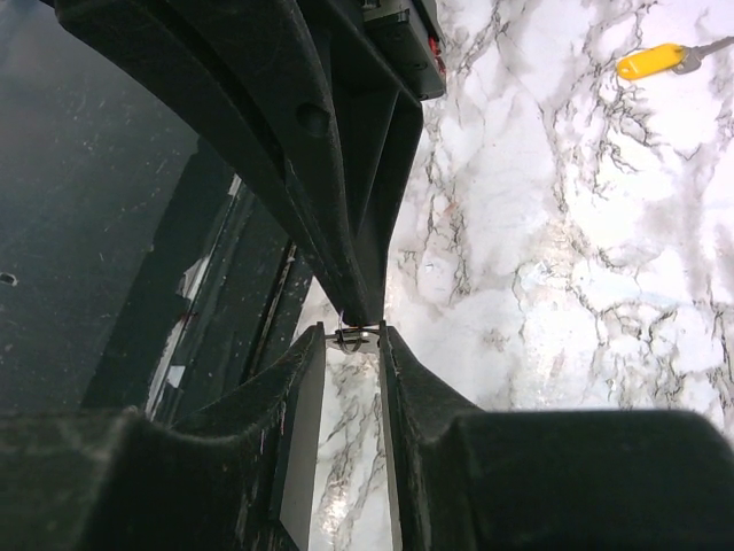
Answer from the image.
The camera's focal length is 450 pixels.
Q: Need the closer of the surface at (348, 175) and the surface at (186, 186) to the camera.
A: The surface at (348, 175) is in front.
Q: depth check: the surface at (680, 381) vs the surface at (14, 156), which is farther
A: My answer is the surface at (14, 156).
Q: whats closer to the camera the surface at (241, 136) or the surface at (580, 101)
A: The surface at (241, 136).
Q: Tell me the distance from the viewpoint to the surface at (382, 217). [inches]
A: Close to 6.4 inches.
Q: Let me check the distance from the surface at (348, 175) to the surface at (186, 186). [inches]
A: Looks like 12.2 inches.
